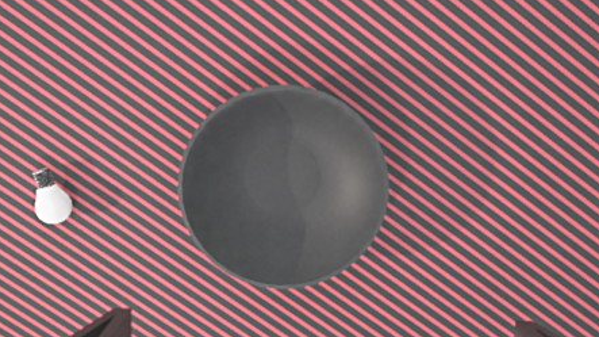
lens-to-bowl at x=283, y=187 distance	45 cm
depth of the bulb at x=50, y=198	42 cm
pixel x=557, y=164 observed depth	46 cm
